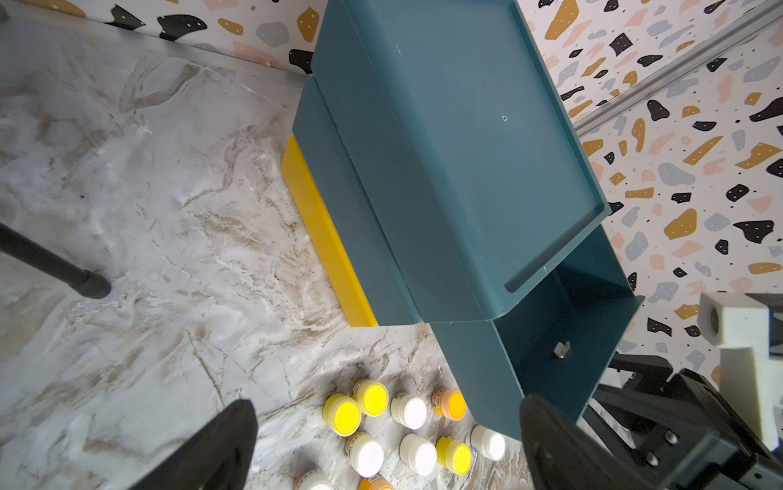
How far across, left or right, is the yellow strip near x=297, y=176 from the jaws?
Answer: Approximately 9.5 centimeters left.
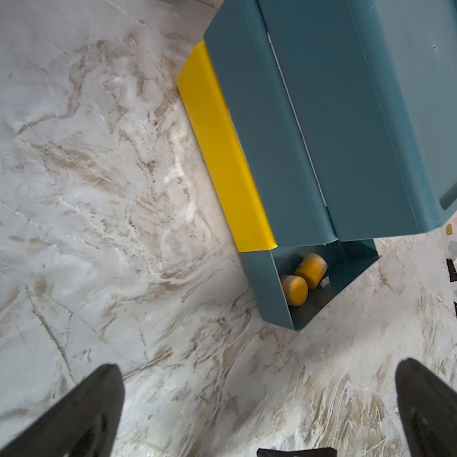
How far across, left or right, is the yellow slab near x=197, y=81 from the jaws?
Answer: Approximately 6.2 centimeters left.
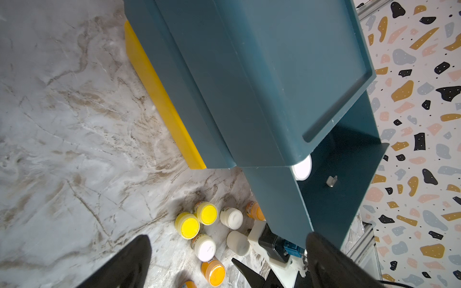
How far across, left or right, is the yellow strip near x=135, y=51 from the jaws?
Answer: Approximately 12.3 centimeters left.
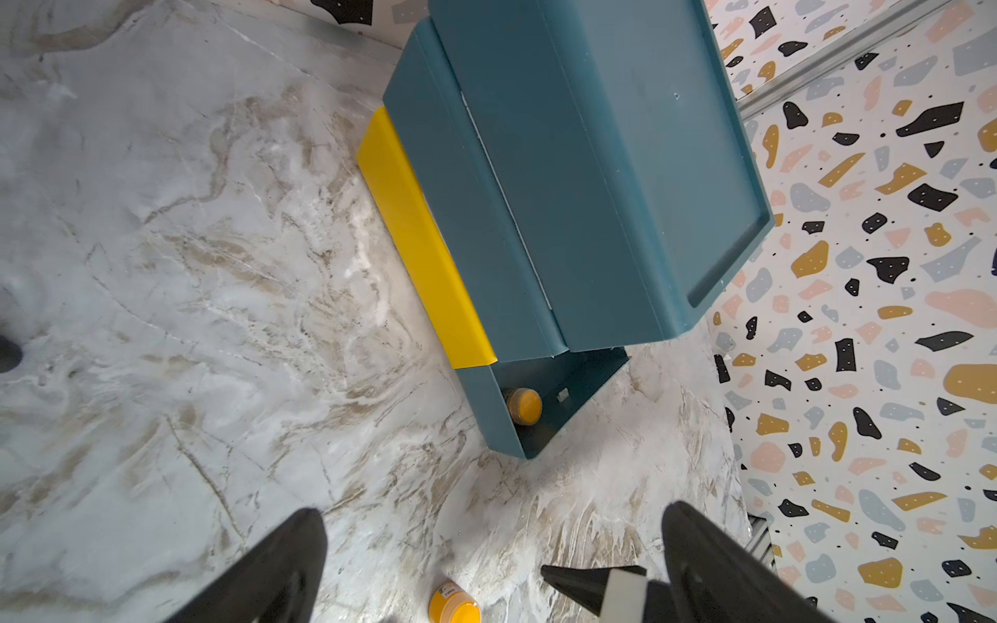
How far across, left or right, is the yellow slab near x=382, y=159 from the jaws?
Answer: Approximately 8.6 centimeters left.
